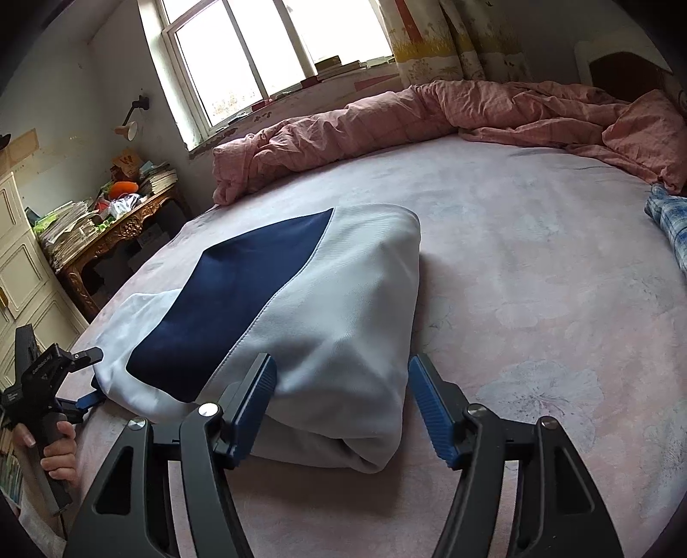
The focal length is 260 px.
Question: Give the depth of the surface at <444, 502> relative to the camera. I need it in inches.
Answer: 3.6 in.

Question: Give the depth of the surface at <336, 266> relative to the camera. I need it in inches.
Answer: 6.6 in.

Question: Give the depth of the surface at <249, 174> relative to the camera. I need it in inches.
Answer: 33.7 in.

Question: Give the depth of the surface at <265, 333> relative to the camera. I need it in inches.
Answer: 5.2 in.

Question: Give the depth of the surface at <230, 444> relative to the camera. I need it in inches.
Answer: 2.4 in.

Question: Give the depth of the surface at <469, 203> relative to the camera. I need it in inches.
Answer: 12.6 in.

Question: Distance of the surface at <190, 230> from the lens in inches?
Answer: 32.2 in.

Question: Estimate, in the real 3D scene, the distance from the surface at <265, 333> to the surface at <336, 266>. I need it in inches.
Answer: 2.5 in.

